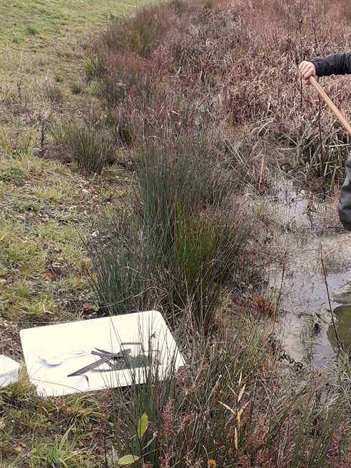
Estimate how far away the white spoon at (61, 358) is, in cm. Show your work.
Edges: (39, 358), (91, 351)
True size across the view ≈ 25.9 cm
Size in pixels = √((91 - 39)² + (358 - 351)²) = 52 px
Focal length ≈ 620 px
Distance from the camera = focal length · true size / size in pixels = 620 · 25.9 / 52 = 308.8 cm
